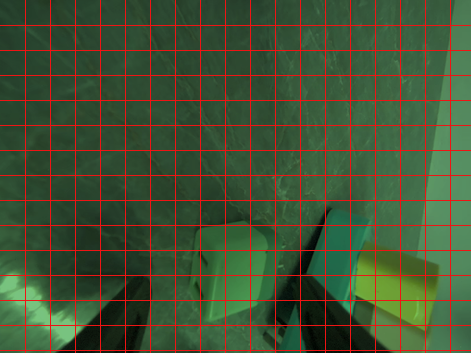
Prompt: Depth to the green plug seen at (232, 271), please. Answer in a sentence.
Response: That's 9.9 cm.

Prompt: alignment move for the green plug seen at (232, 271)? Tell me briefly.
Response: Approximately 0.7 cm to the right and 0.3 cm up.

